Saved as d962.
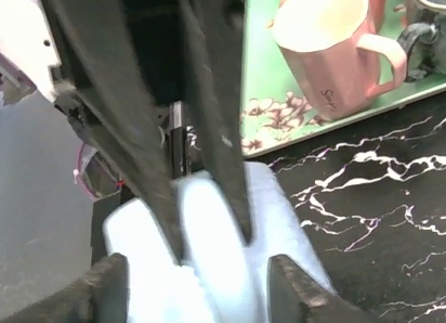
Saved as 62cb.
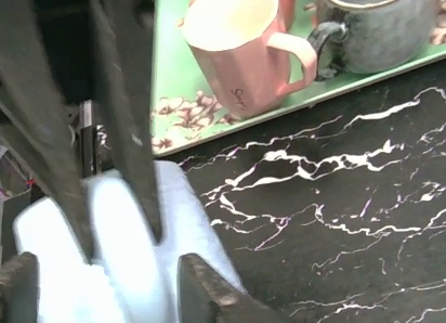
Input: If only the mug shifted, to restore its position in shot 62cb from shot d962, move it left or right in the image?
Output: Left
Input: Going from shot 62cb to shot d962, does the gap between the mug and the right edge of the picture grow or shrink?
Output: Shrink
